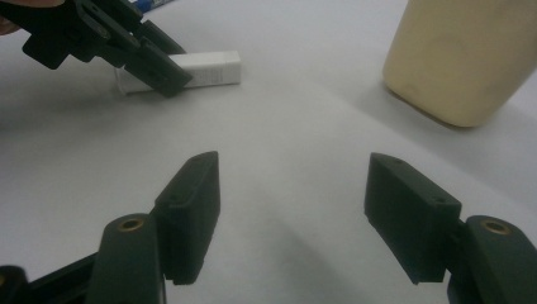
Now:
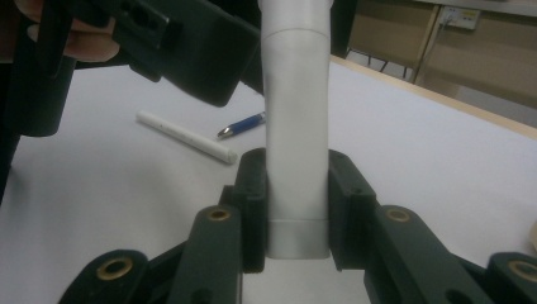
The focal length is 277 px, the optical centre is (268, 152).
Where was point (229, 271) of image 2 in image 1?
on the gripper
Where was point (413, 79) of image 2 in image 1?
out of view
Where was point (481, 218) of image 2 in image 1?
[352, 68]
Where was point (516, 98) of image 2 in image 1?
out of view
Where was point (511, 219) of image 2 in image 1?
[375, 66]
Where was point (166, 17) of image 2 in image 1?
moved
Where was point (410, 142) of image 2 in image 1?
[306, 14]
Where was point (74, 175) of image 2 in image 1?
out of view
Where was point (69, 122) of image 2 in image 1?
out of view
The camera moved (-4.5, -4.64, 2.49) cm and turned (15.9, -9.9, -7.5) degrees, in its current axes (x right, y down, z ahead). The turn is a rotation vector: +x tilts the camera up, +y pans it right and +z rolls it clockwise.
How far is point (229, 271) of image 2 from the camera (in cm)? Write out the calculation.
Same point in image 1: it moves with the camera, so can't triangulate
Estimated depth ≈ 4.8 cm
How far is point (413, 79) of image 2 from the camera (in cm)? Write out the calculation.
Same point in image 1: out of view, so can't triangulate
Estimated depth ≈ 164.0 cm
